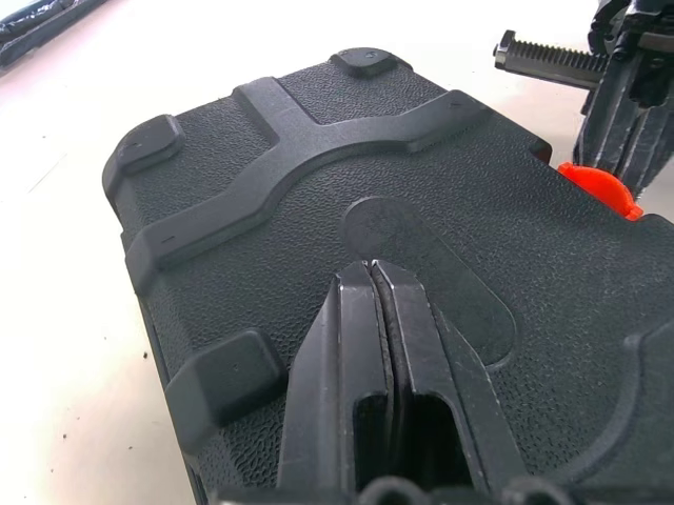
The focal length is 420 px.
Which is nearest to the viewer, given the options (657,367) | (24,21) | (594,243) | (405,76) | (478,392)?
(478,392)

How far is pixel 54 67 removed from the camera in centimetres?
33.4

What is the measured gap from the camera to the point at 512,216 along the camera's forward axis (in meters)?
0.127

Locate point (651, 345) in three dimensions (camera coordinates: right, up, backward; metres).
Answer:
(0.077, -0.022, -0.100)

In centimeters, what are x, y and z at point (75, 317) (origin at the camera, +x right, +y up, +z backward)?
(-10.8, -2.6, -17.0)

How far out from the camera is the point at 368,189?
144mm

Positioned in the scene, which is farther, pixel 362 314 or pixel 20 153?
pixel 20 153

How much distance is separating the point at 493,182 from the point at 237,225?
0.280 feet

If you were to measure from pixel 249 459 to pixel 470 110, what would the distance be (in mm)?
140

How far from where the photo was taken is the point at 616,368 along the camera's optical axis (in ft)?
0.320

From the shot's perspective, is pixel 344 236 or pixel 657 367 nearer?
pixel 657 367

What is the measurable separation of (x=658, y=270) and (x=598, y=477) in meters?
0.060

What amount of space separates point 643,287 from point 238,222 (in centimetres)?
12.0

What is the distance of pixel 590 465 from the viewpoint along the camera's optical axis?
0.086 metres

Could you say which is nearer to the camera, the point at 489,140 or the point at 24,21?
the point at 489,140

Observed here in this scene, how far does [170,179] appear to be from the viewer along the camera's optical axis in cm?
15.9

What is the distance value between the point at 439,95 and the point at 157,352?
5.65 inches

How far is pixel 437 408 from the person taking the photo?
58 millimetres

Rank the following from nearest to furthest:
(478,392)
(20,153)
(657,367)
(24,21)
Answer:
(478,392)
(657,367)
(20,153)
(24,21)

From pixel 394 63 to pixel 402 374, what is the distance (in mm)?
164

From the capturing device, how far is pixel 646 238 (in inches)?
4.66

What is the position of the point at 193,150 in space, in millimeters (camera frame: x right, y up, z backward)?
(-58, 42, -167)

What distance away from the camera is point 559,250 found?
0.386 feet
